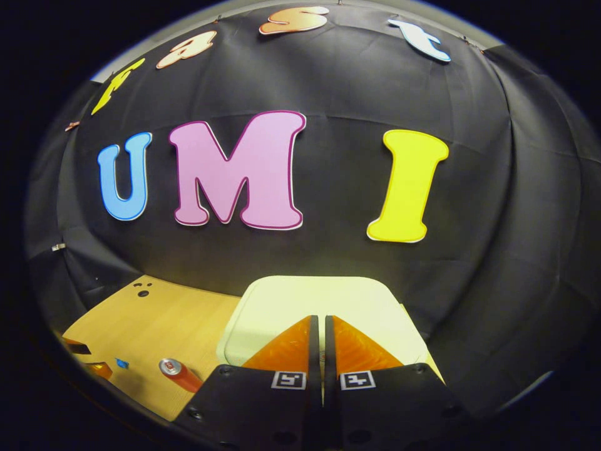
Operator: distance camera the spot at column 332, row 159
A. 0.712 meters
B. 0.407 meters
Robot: B.
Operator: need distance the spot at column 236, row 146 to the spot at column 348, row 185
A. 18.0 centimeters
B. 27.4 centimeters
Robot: B.
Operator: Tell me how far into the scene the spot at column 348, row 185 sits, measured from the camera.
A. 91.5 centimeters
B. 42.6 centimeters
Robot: B.
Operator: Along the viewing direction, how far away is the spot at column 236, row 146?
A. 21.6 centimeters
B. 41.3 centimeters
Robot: B.
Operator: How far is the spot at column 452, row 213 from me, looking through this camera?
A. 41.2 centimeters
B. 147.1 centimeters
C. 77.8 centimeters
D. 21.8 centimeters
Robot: A.
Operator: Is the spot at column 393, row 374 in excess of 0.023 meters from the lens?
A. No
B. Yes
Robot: B.
